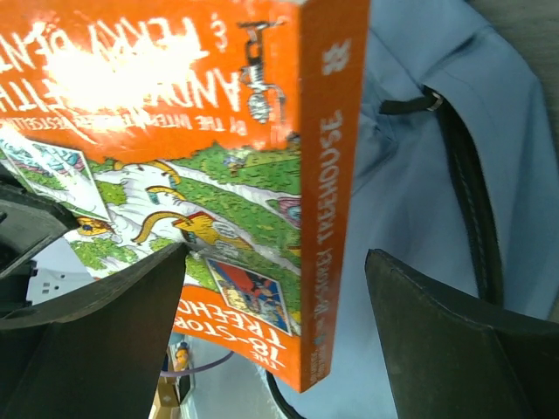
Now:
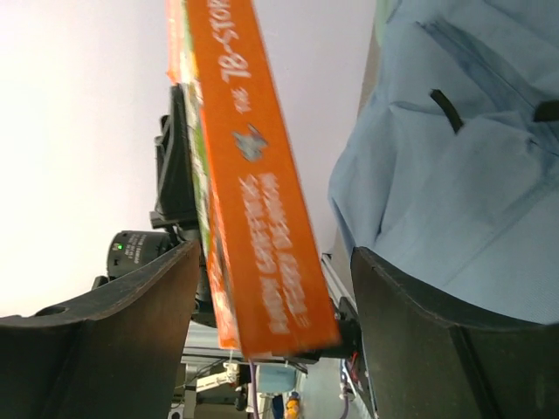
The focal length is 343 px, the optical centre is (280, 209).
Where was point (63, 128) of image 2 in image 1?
out of view
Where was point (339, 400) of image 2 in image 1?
hidden
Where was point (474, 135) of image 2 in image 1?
hidden
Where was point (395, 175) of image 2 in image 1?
hidden
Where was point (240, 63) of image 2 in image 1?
moved
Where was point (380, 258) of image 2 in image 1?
on the gripper
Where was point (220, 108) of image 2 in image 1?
moved
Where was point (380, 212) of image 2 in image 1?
hidden
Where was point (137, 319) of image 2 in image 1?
on the gripper
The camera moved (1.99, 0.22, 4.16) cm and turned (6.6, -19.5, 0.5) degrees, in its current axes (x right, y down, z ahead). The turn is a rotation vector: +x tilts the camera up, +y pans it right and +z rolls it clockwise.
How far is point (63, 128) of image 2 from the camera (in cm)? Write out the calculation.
In image 1: out of view, so can't triangulate
Depth: about 73.4 cm
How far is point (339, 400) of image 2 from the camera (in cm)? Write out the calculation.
In image 1: hidden, so can't triangulate
Depth: about 61.6 cm
